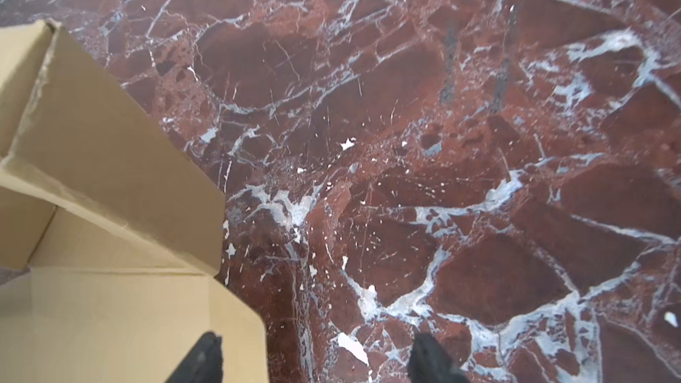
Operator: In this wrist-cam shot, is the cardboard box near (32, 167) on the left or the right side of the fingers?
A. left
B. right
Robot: A
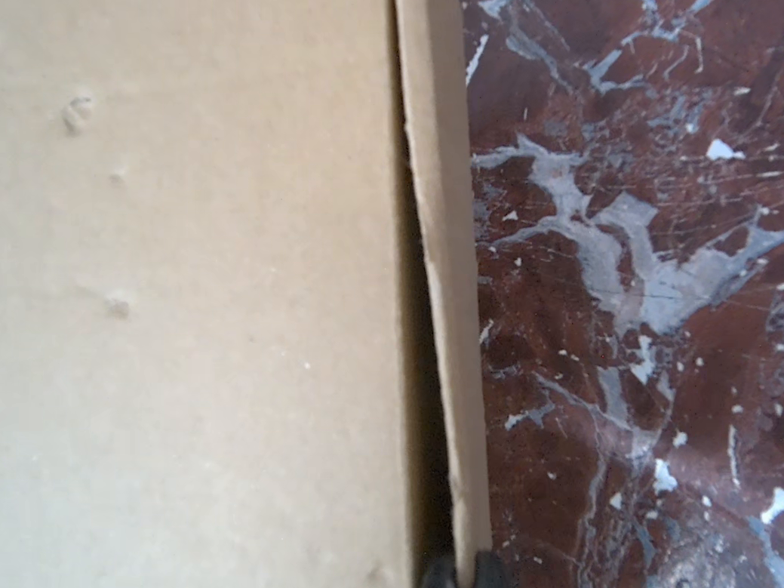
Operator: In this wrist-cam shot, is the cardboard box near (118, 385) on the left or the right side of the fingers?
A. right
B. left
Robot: B
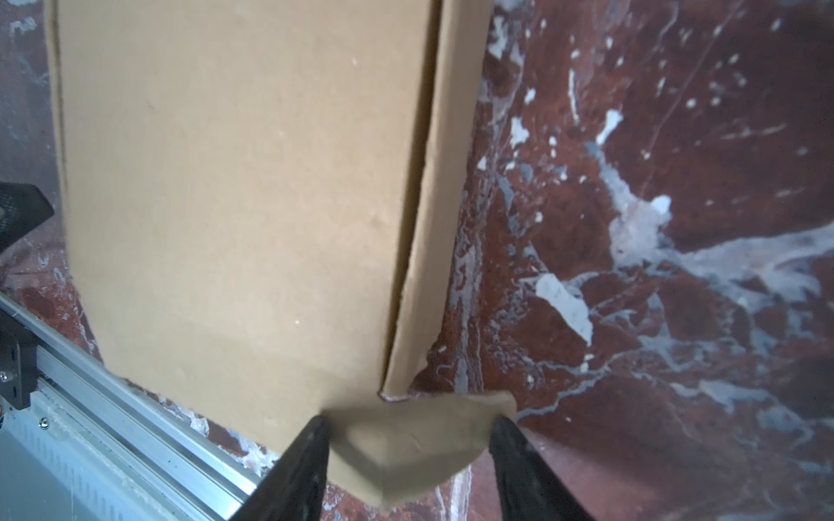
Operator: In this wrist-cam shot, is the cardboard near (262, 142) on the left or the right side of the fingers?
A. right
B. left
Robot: B
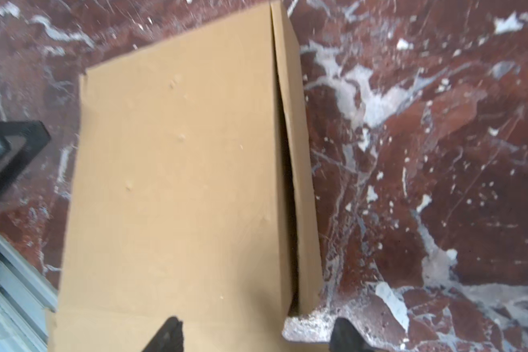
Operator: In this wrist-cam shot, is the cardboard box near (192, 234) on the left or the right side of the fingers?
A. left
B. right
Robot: A
